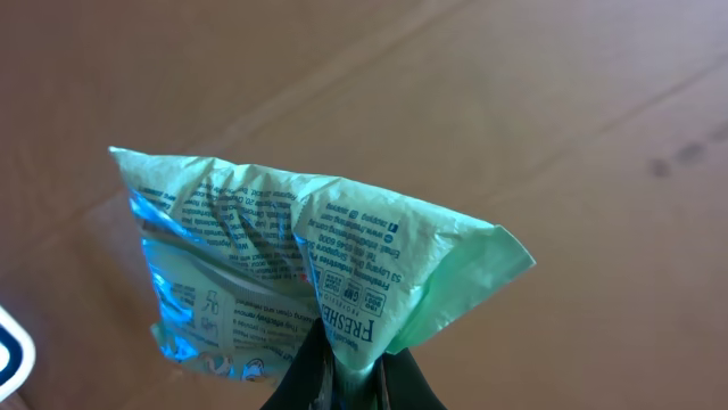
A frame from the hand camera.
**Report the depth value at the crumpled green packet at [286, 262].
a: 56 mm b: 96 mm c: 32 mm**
b

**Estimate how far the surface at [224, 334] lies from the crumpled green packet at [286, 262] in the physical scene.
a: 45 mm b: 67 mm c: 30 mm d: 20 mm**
c

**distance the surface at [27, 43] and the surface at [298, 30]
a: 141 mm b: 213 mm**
b

